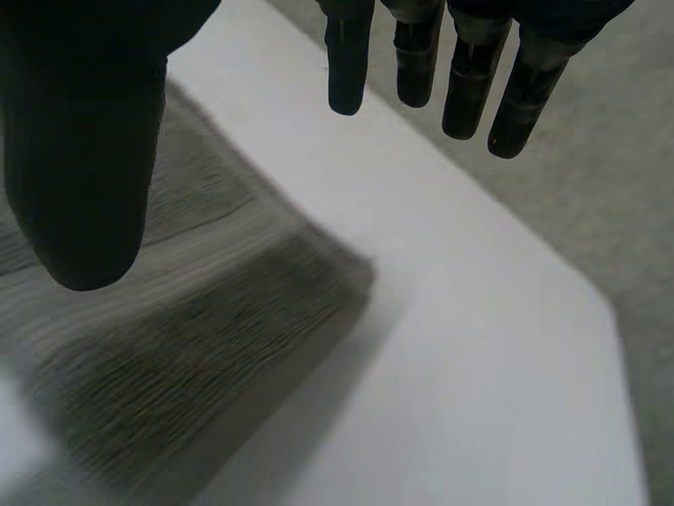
1. If I'm looking through this camera, how far away is the point at 279,88? Roughly is fine.
47 centimetres
2. Can you measure the point at 538,152 to the point at 214,81? Roughly is fine.
44 centimetres
3. From the camera's point of view, is the point at 214,81 or the point at 538,152 farther away?
the point at 538,152
4. What's the camera depth reading for the point at 441,201? Roughly is fine.
52 centimetres
5. Range to the point at 583,283? Roughly is fine.
60 centimetres
